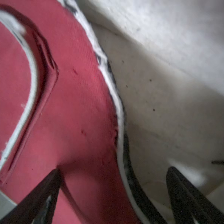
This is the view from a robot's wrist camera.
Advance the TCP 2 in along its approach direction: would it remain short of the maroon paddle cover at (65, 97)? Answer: No
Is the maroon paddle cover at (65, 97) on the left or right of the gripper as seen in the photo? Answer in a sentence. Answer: For alignment with the maroon paddle cover at (65, 97), the direction of travel is left.
